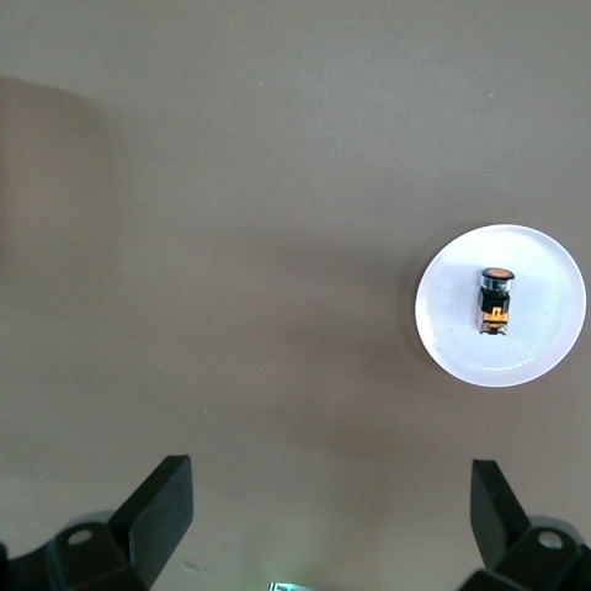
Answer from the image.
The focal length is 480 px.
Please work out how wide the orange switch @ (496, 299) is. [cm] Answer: about 3.0 cm
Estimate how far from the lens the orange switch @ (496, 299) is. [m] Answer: about 0.503 m
